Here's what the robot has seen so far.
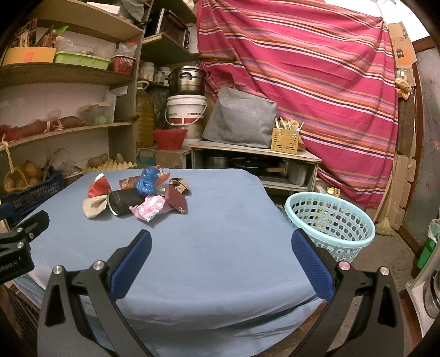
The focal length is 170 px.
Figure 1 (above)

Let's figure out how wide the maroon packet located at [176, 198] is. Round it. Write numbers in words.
Seven centimetres.
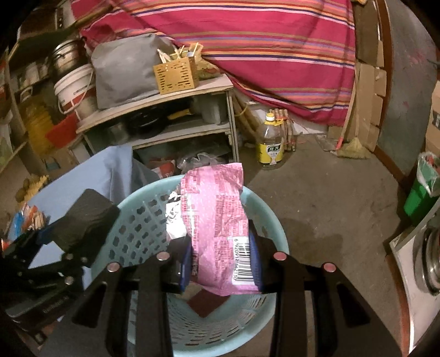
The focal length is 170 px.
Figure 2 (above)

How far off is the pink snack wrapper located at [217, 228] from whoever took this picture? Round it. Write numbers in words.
Ten centimetres.
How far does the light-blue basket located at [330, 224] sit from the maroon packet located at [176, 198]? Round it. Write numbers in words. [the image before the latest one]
Forty-six centimetres.
